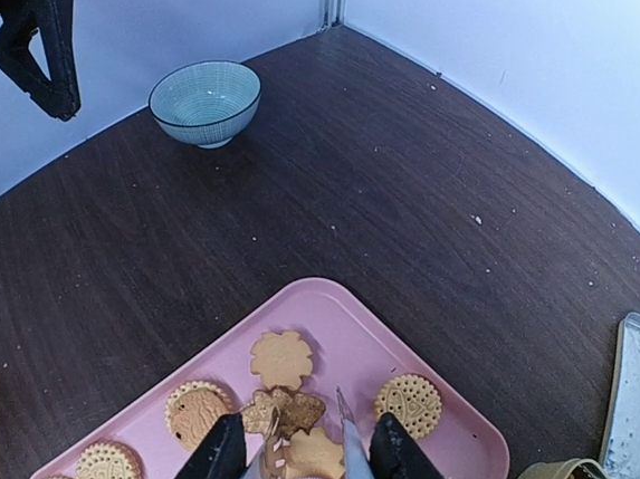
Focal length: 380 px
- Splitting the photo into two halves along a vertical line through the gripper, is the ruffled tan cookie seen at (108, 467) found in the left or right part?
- left
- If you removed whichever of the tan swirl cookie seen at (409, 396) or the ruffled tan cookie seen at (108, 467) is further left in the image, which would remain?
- the tan swirl cookie
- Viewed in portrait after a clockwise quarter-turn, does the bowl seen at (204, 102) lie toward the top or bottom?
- top
